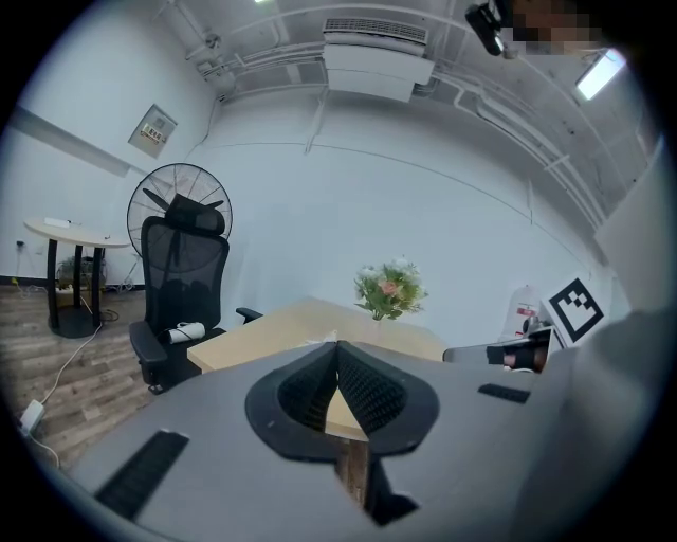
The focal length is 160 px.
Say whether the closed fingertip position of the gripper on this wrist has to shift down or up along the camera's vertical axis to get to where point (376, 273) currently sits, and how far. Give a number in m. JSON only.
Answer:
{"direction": "up", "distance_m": 0.034}

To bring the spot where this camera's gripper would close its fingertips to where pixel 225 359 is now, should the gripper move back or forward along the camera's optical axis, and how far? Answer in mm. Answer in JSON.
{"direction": "forward", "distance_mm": 162}

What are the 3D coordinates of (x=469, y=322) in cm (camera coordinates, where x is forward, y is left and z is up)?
(112.0, -115.2, -48.0)

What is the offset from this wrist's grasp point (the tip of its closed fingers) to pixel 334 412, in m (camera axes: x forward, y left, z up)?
(0.125, 0.012, -0.214)

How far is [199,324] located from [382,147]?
1958 millimetres

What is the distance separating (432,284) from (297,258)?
110.6cm

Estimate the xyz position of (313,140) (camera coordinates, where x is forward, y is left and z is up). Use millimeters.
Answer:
(1342, 234, 1275)

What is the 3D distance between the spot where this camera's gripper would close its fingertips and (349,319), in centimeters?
82.9

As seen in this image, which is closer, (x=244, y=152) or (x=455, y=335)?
(x=455, y=335)

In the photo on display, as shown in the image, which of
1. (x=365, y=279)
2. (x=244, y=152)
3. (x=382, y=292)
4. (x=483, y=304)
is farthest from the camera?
(x=244, y=152)

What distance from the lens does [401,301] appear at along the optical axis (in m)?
0.455

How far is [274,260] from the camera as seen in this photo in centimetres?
129.6

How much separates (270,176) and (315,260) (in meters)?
0.961

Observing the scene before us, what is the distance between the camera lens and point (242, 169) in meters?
1.397

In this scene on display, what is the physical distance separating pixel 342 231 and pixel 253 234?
0.801 metres

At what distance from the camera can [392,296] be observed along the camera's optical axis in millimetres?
459

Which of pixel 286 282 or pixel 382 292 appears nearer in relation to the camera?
pixel 382 292

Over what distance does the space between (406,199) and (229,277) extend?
1.736 metres

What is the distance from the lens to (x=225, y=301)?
132.1 centimetres

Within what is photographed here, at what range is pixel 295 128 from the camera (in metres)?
1.372

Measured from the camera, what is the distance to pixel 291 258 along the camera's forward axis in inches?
50.47

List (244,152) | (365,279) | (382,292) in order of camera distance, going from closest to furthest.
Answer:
(382,292)
(365,279)
(244,152)

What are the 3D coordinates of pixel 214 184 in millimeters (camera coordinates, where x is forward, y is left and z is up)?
(916, 894, 603)

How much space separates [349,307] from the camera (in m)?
1.217

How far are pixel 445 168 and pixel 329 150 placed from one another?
1129 mm

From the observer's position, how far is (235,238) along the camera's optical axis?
1.349 m

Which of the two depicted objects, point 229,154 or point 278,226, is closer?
point 278,226
